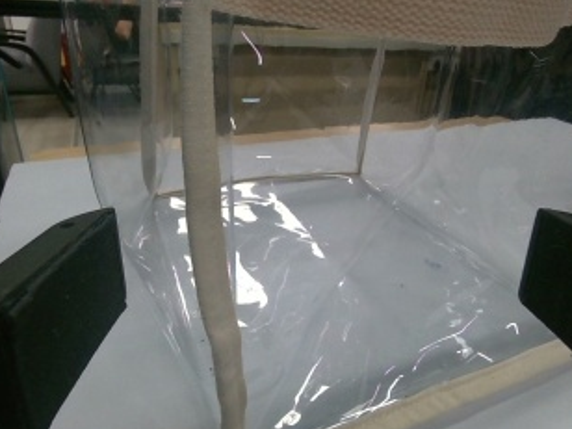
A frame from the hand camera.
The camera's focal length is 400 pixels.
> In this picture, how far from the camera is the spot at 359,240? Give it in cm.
Approx. 30.5 centimeters.
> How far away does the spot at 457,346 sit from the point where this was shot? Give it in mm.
Approx. 218 millimeters.
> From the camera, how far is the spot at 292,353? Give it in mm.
Approx. 205 millimeters.
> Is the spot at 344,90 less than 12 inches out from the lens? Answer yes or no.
No.
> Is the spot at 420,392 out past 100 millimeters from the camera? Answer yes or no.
Yes.
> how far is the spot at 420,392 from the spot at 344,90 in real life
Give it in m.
Approx. 0.358 meters.
